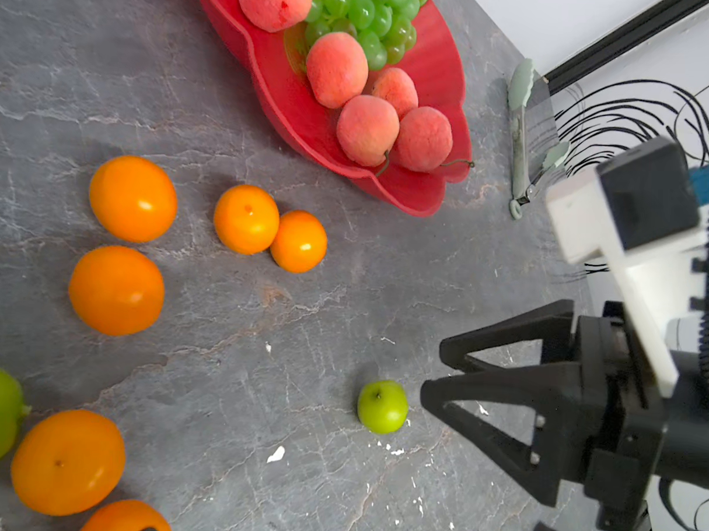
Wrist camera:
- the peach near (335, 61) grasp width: 3.9 cm
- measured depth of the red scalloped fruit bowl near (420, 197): 27.5 cm
